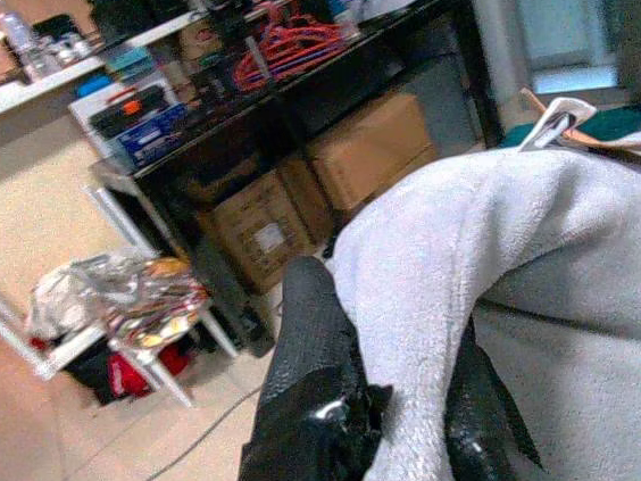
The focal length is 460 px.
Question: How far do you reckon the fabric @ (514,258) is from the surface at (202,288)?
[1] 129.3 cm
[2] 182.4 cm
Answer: 1

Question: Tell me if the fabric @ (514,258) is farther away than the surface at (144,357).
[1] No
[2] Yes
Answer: 1

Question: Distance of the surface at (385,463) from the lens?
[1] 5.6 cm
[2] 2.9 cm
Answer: 1

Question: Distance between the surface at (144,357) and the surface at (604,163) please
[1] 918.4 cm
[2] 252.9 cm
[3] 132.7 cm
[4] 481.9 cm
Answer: 3

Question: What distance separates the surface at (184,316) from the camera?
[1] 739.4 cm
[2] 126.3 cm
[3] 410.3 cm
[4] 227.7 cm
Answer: 2

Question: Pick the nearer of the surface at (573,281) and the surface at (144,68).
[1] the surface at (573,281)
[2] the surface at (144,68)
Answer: 1

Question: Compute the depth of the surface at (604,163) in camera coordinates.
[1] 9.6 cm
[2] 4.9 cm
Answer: 1

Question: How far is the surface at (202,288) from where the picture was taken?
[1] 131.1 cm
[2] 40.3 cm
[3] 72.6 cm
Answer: 1

